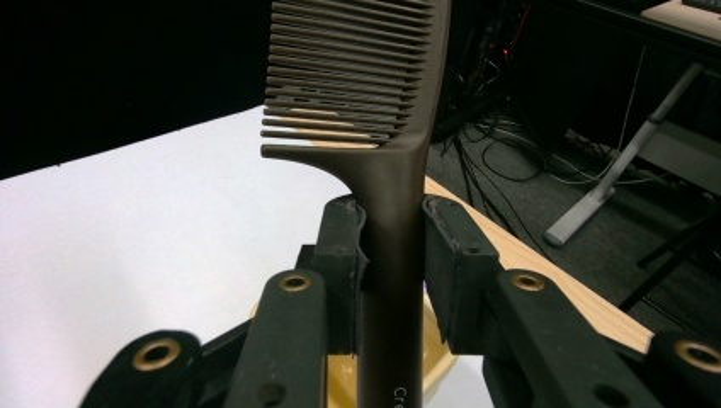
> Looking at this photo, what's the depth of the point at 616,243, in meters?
1.321 m.
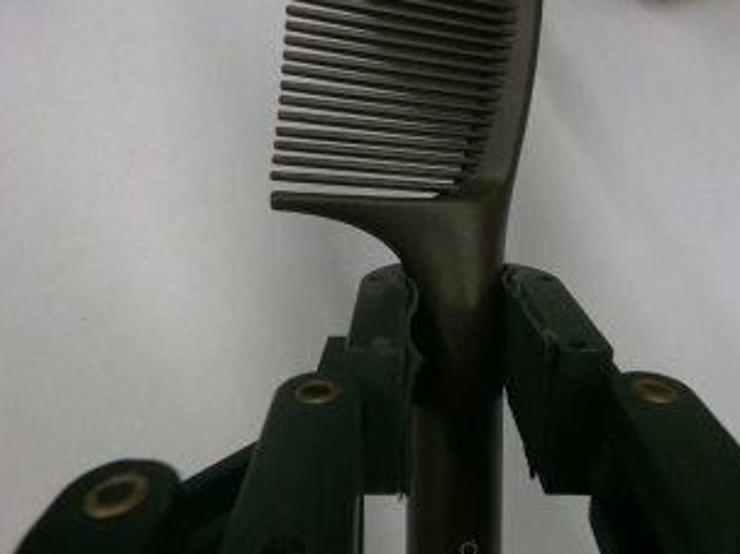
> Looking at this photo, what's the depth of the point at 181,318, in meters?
0.158 m.
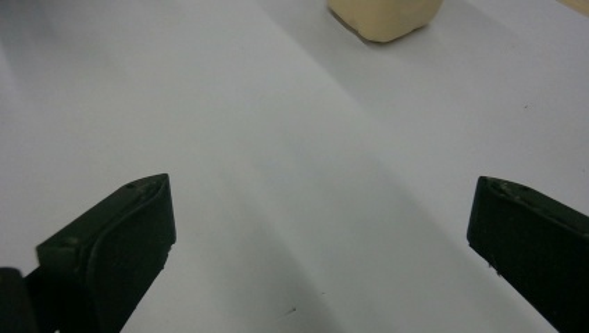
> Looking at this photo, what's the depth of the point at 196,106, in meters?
0.222 m.
